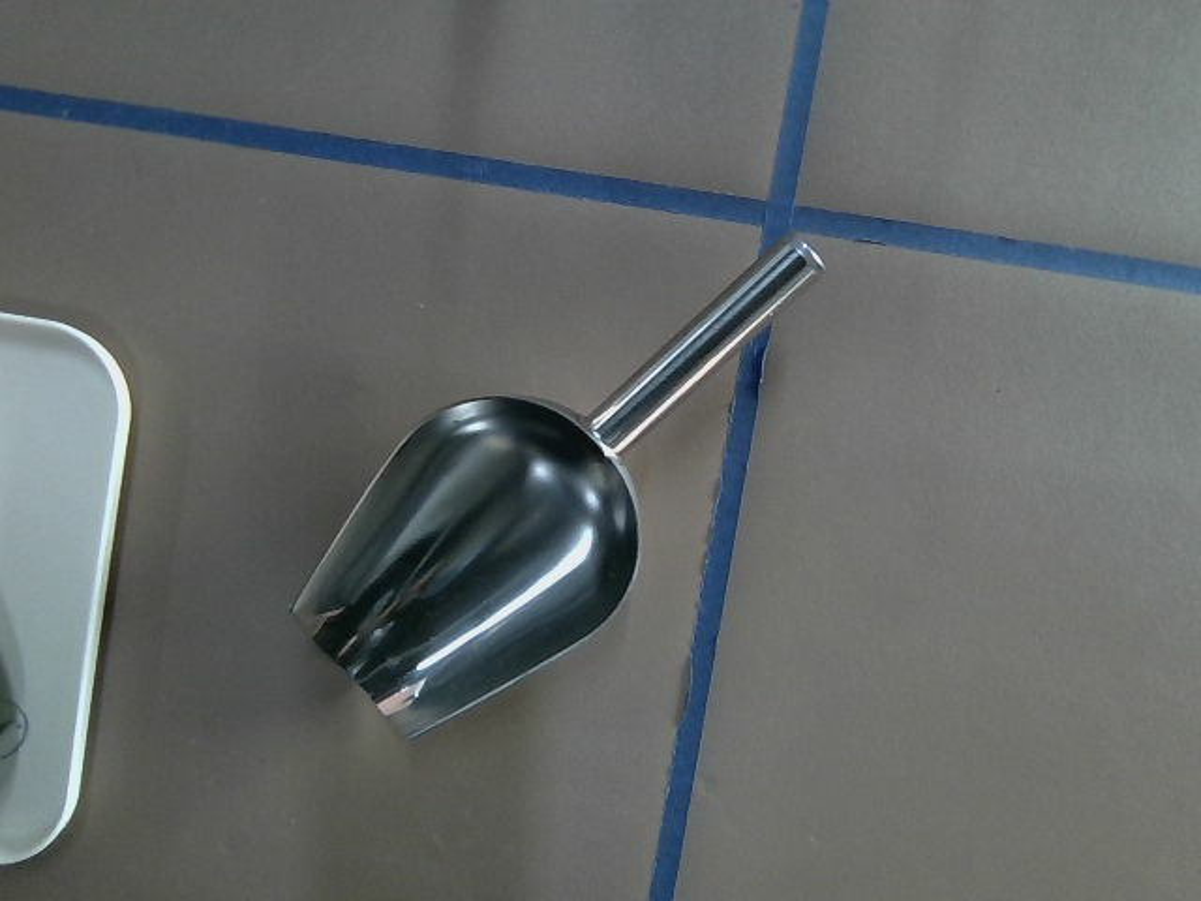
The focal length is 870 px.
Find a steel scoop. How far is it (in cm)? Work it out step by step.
Position in the image: (485, 552)
Opposite edges: (355, 679), (796, 238)
Apparent span = sqrt((796 - 355)**2 + (679 - 238)**2) = 624 px
Actual span ~ 23.2 cm
Distance from the camera = focal length * actual span / apparent span = 870 * 23.2 / 624 = 32.3 cm
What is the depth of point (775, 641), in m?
0.347
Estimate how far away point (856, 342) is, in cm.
33.9
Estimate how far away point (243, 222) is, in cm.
34.7
